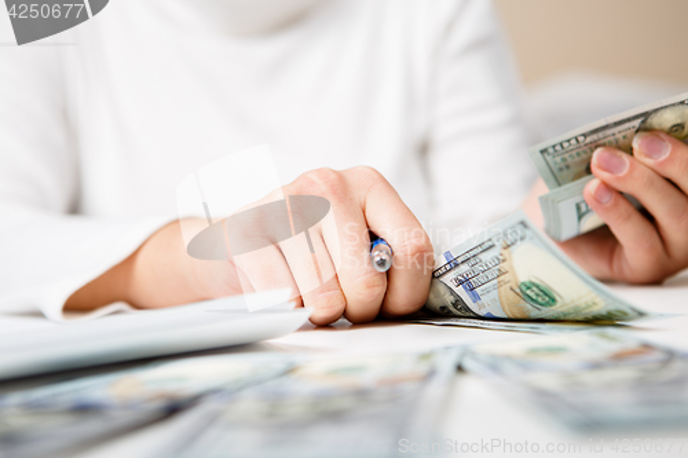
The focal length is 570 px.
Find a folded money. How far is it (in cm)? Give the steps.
Location: (519, 281)
Edge pixels: (439, 267), (648, 314)
Size in pixels = sqrt((648 - 439)**2 + (314 - 267)**2) = 214 px
Real size ~ 9.5 cm
Depth = focal length * real size / size in pixels = 570 * 9.5 / 214 = 25.3 cm
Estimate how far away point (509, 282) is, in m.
0.255
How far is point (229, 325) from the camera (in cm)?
20.5
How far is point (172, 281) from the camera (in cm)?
35.3
